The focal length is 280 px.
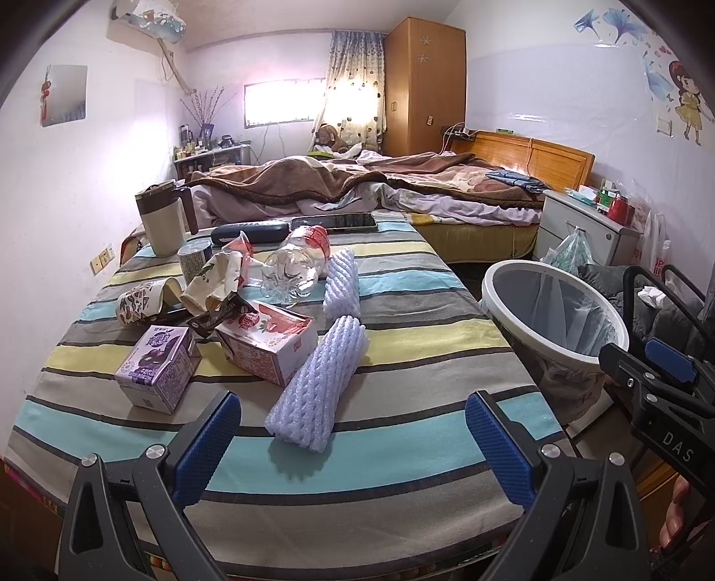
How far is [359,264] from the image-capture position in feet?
1.199

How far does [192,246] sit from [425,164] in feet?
5.815

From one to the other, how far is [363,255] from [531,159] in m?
1.558

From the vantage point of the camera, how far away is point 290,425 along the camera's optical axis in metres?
0.152

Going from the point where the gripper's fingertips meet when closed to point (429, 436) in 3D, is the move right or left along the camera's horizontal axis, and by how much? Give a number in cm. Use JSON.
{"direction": "right", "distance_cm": 5.0}

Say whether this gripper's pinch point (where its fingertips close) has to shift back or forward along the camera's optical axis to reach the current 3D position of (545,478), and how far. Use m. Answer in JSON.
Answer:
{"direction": "back", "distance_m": 0.079}

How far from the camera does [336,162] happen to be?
184.0 cm

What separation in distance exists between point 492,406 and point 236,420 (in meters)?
0.104

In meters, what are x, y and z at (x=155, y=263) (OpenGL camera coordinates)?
(-0.357, 0.090, -0.393)

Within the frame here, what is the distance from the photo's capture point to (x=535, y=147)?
1140 mm

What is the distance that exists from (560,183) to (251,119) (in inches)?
109.75

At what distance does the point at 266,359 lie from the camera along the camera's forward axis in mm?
189

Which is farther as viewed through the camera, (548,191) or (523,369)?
(548,191)

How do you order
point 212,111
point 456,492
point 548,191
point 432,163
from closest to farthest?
1. point 456,492
2. point 548,191
3. point 432,163
4. point 212,111

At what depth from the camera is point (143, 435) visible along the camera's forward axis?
0.151 meters

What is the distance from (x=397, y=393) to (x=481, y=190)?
48.35 inches

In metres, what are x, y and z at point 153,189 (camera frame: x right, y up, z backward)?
(-0.350, 0.215, -0.345)

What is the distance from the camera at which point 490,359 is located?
8.74 inches

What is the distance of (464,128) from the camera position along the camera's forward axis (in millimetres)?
1707

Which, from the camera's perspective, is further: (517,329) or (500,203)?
(500,203)

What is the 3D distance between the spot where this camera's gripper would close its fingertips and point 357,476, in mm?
66

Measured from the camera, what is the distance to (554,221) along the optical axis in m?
0.829

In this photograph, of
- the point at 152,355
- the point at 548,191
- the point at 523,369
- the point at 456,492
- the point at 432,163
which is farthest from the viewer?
the point at 432,163

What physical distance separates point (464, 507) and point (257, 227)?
1.513ft

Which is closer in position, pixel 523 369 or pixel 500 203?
pixel 523 369

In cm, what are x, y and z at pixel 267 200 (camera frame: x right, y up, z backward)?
(-30.4, 39.6, -87.1)

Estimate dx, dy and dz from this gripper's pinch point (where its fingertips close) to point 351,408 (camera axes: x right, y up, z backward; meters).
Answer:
(-0.002, -0.033, -0.059)
